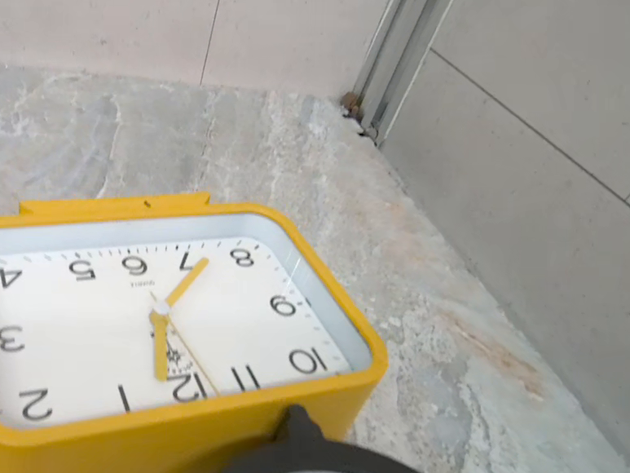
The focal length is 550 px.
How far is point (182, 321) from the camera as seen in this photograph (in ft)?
0.670

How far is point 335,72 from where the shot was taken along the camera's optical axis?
0.522 m

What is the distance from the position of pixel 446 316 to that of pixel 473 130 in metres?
0.173

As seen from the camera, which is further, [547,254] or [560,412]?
[547,254]

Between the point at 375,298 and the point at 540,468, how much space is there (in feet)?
0.317

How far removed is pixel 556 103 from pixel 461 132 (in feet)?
0.215

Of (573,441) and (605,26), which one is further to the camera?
(605,26)

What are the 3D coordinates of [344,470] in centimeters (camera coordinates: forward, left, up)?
(16.3, -0.7, -6.3)

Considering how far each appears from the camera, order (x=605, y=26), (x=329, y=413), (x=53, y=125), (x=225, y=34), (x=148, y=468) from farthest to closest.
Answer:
(x=225, y=34), (x=605, y=26), (x=53, y=125), (x=329, y=413), (x=148, y=468)

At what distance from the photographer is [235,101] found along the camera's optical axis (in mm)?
439

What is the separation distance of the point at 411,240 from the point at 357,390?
0.180 metres

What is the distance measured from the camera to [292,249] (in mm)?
248

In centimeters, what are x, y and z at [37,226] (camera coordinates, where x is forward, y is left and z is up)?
(19.4, 10.7, 0.4)

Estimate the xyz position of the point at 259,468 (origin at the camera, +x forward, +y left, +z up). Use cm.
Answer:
(15.2, 1.6, -6.1)

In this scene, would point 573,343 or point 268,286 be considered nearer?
point 268,286

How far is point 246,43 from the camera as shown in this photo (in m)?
0.473

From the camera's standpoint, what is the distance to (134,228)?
221mm

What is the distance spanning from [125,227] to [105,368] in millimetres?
65

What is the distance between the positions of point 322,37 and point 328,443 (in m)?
0.392

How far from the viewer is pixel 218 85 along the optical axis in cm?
48.0

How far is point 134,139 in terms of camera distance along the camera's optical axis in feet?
1.126

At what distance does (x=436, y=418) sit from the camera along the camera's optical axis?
25.5 cm

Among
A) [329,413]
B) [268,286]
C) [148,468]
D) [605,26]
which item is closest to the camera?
[148,468]
